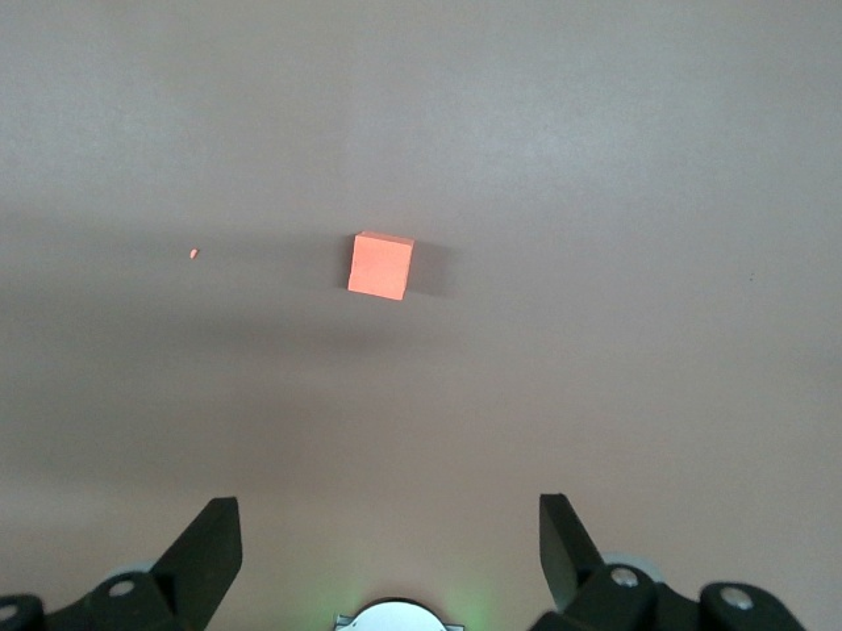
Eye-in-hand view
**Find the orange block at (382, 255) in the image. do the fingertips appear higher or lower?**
Lower

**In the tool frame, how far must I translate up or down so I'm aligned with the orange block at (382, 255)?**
Up by 8.1 cm

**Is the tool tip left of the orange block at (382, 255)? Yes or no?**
No

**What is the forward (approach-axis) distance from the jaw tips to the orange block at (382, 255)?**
38.9 cm

